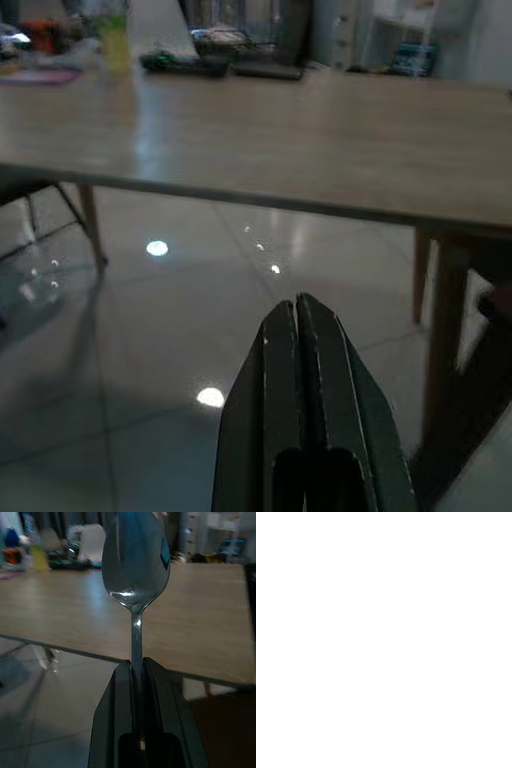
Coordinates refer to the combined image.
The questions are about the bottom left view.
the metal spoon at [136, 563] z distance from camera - 4.8 inches
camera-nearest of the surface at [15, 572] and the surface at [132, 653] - The surface at [132, 653]
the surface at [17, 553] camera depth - 36.8 inches
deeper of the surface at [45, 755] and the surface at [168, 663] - The surface at [45, 755]
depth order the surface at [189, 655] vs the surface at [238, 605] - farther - The surface at [238, 605]
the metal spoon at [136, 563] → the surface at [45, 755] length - 36.7 inches
